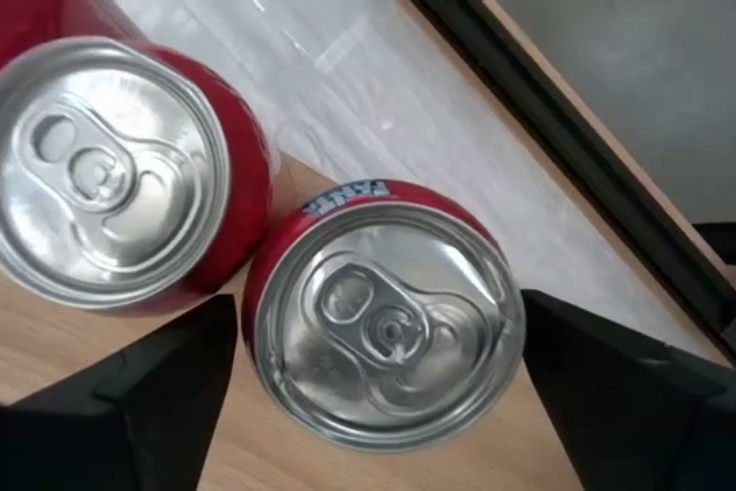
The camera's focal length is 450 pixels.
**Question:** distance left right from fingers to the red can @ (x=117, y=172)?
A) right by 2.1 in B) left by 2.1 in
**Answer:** B) left by 2.1 in

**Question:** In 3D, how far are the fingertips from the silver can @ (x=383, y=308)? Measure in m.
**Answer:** 0.019 m

